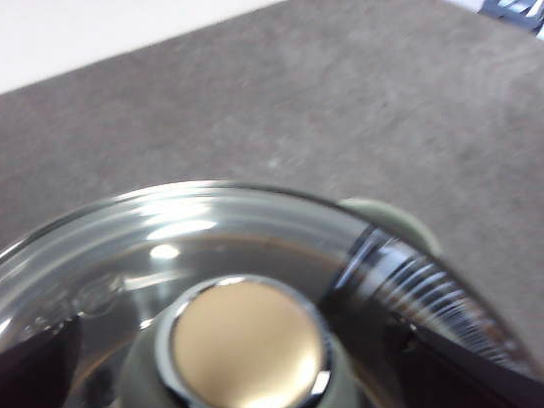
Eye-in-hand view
> With y pointing up, when moving the mouse from the knob near (245, 349) to the lid near (158, 233), is the vertical offset negative or positive?
A) positive B) negative
A) positive
> If this image were projected onto a see-through screen, is the lid near (158, 233) on the right or left for viewers on the projector's side?
A) right B) left
B) left
> After trading the spots of the knob near (245, 349) and the lid near (158, 233), which way would the knob near (245, 349) have moved in the picture, left or right?
A) left B) right
A) left
> If this scene were split into depth-ordered layers for compositing, would the layer for the lid near (158, 233) sit below the layer for the knob near (245, 349)?
A) yes B) no
A) yes
> In a camera coordinate system whose z axis points into the scene, would the knob near (245, 349) sit at a lower z than the lid near (158, 233)?
A) no B) yes
B) yes
